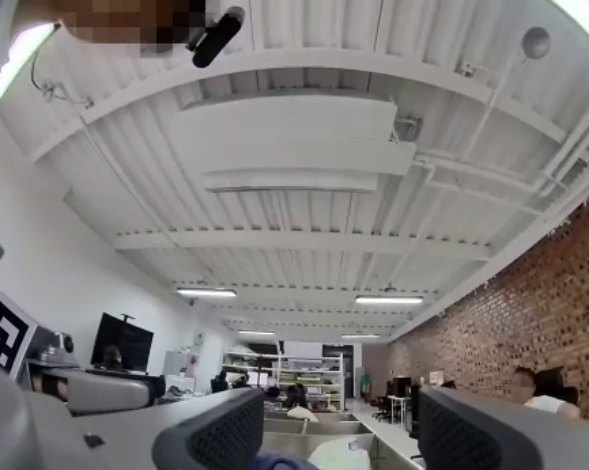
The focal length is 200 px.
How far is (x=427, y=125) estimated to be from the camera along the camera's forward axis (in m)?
1.344

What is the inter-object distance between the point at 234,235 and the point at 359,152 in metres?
1.936

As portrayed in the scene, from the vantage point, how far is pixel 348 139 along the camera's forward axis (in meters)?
1.287

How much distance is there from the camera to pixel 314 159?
145.5cm

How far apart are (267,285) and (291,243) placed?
172.1cm

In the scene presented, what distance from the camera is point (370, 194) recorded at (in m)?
2.020

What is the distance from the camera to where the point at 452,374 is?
2381mm

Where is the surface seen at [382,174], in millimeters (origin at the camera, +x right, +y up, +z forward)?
(791, 591, 1805)

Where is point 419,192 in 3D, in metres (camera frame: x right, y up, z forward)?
(1.223, 0.484, 1.844)

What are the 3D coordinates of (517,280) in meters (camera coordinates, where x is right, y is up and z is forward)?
(2.597, -0.395, 1.500)

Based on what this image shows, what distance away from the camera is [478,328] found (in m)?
2.048

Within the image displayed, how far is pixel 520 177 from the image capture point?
1238mm

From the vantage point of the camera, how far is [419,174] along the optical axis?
1710 millimetres

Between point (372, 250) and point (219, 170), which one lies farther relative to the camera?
point (372, 250)

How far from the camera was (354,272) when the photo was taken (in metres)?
3.269

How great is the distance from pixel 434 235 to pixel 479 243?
31.19 inches

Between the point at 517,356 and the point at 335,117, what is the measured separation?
3.074 m

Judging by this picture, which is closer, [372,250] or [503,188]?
[503,188]

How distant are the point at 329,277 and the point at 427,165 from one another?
260.6 centimetres

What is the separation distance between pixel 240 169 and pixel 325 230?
50.33 inches

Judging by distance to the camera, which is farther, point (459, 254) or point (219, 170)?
point (459, 254)

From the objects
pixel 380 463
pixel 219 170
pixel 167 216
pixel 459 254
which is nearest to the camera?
pixel 380 463

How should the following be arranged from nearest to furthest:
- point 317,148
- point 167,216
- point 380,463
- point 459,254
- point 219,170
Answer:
point 380,463
point 317,148
point 219,170
point 459,254
point 167,216
